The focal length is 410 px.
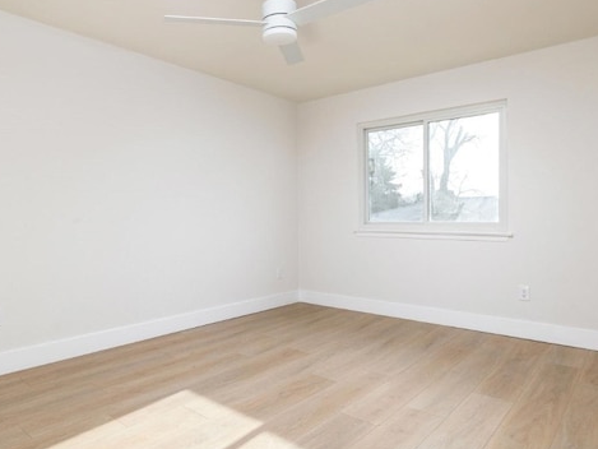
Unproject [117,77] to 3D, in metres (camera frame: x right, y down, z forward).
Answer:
(-1.47, -1.19, 3.18)

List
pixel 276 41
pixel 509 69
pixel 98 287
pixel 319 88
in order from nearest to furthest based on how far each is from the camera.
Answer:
pixel 276 41
pixel 98 287
pixel 509 69
pixel 319 88

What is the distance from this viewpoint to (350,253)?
462 centimetres

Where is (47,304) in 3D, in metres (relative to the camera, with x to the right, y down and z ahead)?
(-1.79, 0.57, 2.78)

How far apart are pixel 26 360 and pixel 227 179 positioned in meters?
2.33

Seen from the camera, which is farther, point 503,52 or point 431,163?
point 431,163

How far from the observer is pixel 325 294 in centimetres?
481

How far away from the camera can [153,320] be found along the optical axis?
3.44 m

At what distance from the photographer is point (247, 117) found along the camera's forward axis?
4.38m

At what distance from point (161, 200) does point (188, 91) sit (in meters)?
1.07

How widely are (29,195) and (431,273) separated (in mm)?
3491

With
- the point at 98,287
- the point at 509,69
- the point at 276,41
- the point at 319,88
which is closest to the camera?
the point at 276,41

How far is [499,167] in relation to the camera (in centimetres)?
378

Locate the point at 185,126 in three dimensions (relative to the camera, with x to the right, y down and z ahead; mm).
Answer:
(-1063, -908, 3719)

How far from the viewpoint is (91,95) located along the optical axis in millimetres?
3019

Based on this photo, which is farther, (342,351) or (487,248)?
(487,248)

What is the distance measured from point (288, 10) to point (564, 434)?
8.33 ft

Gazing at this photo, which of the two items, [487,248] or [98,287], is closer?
[98,287]

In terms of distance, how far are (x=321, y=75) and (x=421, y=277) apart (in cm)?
220

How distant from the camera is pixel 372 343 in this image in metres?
3.40

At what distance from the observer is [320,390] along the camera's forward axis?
2.47 metres

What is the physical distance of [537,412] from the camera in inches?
89.3

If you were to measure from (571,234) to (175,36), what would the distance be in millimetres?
3437
